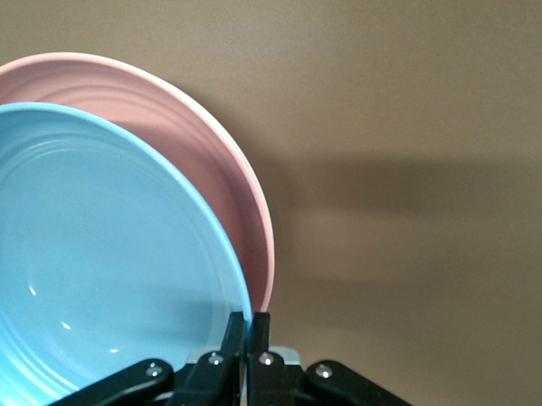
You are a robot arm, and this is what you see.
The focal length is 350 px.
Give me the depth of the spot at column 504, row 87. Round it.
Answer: 7 inches
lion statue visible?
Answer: no
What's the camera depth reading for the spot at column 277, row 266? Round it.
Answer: 9 inches
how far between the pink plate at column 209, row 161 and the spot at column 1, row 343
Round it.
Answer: 6 inches
